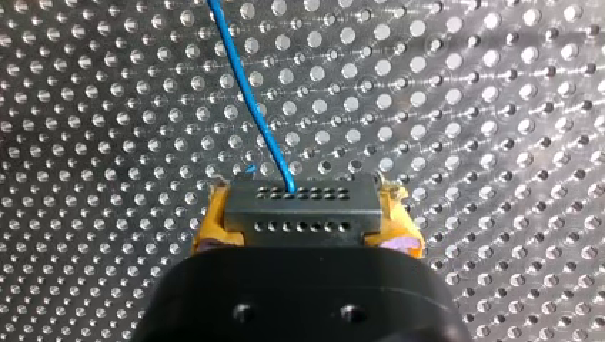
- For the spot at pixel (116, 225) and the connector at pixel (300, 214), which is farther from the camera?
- Probably the spot at pixel (116, 225).
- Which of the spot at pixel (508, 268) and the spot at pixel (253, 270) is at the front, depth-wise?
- The spot at pixel (253, 270).
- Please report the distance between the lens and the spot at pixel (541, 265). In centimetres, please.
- The spot at pixel (541, 265) sits about 27.4 cm away.
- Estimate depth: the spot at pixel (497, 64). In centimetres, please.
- Somewhere near 24.4 cm.
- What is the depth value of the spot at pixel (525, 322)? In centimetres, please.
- The camera is 28.7 cm from the spot at pixel (525, 322).
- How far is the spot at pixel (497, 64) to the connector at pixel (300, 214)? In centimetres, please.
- Roughly 18.0 cm in a straight line.
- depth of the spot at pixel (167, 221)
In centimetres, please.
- 32.0 cm from the camera.
